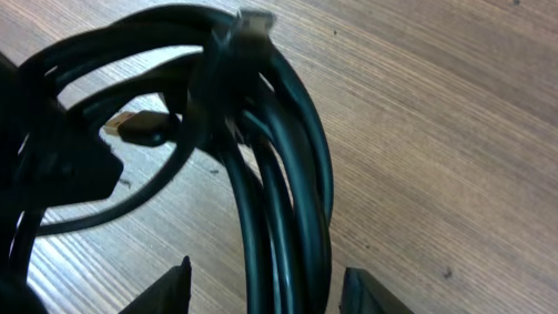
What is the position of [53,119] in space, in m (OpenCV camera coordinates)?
(-0.066, -0.011, 0.103)

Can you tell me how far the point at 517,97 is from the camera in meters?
0.269

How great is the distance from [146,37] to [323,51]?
0.216 m

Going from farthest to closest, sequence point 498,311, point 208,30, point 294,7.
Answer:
1. point 294,7
2. point 498,311
3. point 208,30

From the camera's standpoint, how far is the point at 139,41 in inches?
4.04

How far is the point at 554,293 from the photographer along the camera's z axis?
0.796ft

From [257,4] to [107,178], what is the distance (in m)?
0.242

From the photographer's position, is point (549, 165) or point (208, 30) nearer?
point (208, 30)

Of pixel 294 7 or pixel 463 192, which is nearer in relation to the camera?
pixel 463 192

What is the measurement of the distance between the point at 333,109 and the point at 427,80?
0.249 ft

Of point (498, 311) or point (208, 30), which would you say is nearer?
point (208, 30)

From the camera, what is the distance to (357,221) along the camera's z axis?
0.884 ft

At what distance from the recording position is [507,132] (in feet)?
0.871

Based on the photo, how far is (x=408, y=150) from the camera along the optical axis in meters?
0.273

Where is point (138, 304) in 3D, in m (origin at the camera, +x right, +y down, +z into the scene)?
(-0.027, 0.029, 0.069)

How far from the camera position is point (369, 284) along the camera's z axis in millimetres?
81

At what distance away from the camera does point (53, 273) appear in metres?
0.297

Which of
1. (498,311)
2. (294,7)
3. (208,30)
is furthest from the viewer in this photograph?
(294,7)

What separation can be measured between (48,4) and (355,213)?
0.356 metres

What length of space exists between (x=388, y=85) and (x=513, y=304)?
6.92 inches

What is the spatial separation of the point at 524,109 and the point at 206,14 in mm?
261

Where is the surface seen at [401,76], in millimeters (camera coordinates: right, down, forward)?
(96, -64, 285)

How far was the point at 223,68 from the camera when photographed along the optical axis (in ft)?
0.318
